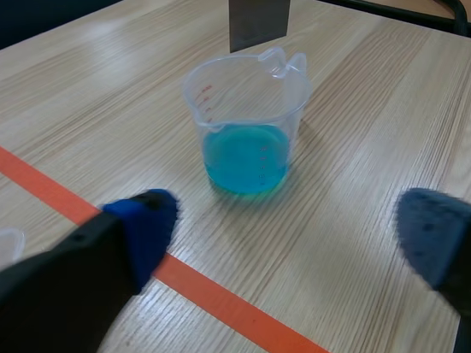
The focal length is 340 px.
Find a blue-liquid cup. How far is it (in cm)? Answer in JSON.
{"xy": [245, 99], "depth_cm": 29.4}
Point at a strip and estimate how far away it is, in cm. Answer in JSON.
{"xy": [259, 327], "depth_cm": 21.5}
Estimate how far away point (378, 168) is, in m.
0.310
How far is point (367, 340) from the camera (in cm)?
21.2
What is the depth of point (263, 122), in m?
0.229
